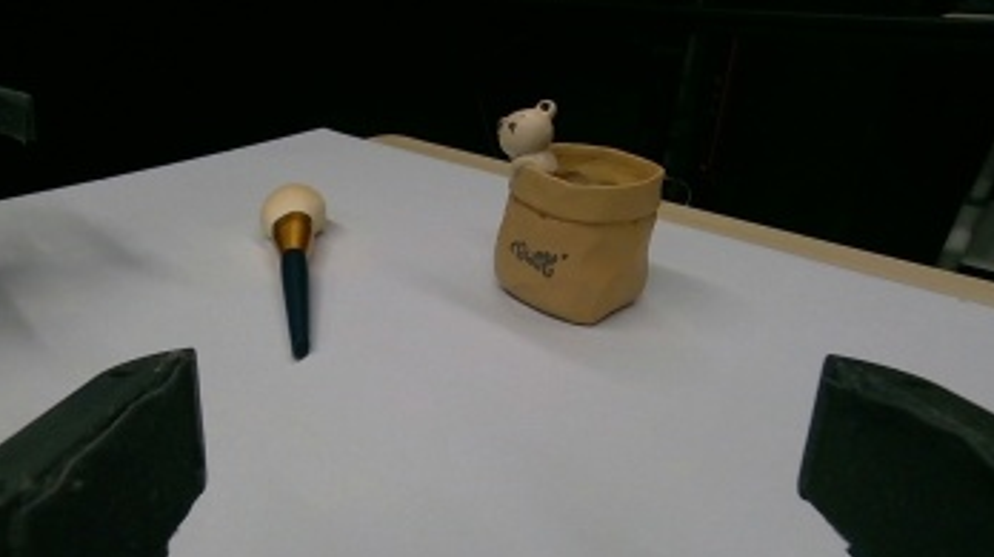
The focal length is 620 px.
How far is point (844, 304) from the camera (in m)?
0.34
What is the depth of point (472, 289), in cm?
36.8
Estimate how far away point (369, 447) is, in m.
0.25
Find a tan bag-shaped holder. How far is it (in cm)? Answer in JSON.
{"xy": [572, 244], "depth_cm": 31.1}
